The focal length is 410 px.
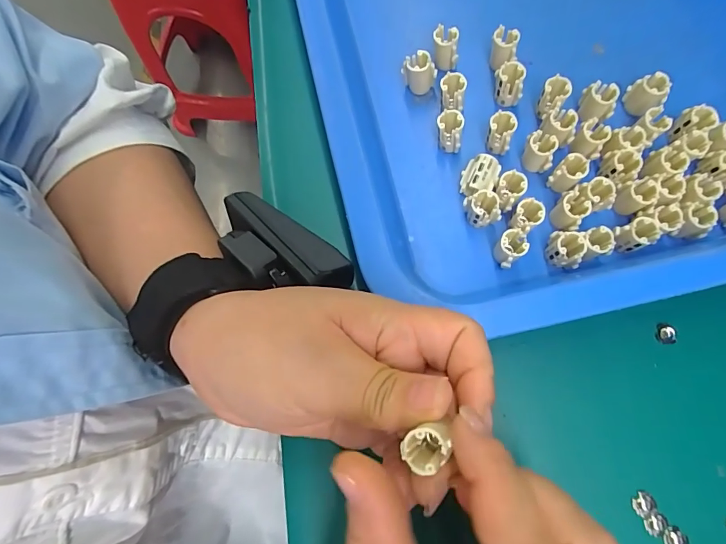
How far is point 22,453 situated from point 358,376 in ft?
0.40

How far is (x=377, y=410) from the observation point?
0.472 feet

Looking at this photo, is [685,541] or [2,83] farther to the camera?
[2,83]

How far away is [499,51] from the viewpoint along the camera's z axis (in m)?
0.23

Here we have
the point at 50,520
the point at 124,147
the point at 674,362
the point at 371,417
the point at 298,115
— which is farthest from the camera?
the point at 298,115

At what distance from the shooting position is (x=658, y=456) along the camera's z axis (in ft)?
0.61

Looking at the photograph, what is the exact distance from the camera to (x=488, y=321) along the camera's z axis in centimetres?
17.5

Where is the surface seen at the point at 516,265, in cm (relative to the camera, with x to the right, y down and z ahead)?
(8.4, -0.4, 21.5)

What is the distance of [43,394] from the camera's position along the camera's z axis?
15.3 centimetres

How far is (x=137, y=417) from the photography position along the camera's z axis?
19.2 cm

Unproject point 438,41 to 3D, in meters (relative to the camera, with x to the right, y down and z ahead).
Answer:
(0.044, -0.132, 0.232)

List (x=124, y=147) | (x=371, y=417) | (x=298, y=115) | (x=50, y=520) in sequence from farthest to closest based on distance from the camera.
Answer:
(x=298, y=115), (x=124, y=147), (x=50, y=520), (x=371, y=417)

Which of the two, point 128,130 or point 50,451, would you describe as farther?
point 128,130

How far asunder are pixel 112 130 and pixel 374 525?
24.6 centimetres

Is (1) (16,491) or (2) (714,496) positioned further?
(2) (714,496)

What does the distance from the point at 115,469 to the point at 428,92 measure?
246 mm

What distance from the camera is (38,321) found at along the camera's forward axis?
156 mm

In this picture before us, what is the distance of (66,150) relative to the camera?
0.23 metres

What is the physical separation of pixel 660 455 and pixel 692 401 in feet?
0.11

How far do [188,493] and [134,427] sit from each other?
0.248 feet

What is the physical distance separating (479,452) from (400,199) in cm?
15.1

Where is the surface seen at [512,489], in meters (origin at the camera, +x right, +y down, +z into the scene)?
(0.040, 0.057, 0.106)

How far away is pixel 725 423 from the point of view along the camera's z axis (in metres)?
0.19
